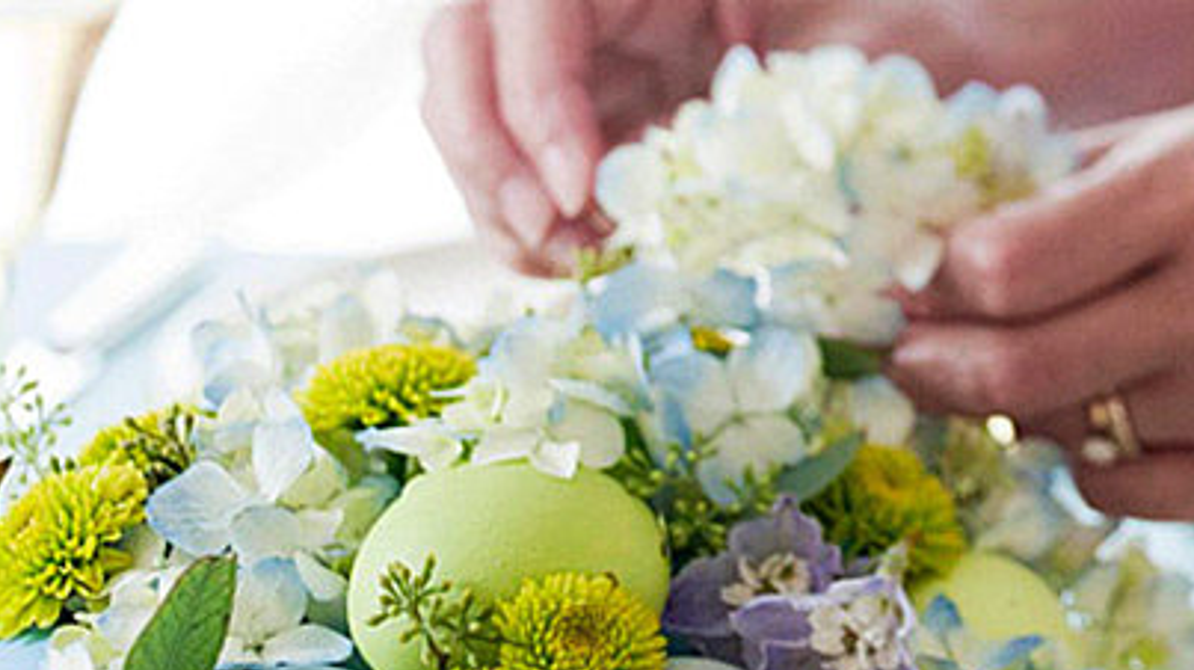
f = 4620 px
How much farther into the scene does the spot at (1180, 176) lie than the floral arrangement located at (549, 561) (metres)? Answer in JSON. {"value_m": 0.32}
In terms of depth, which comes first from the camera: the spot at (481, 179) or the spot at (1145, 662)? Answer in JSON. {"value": "spot at (1145, 662)"}
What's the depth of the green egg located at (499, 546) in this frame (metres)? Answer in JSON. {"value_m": 0.81}
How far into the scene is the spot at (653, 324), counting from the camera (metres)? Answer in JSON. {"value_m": 0.87}
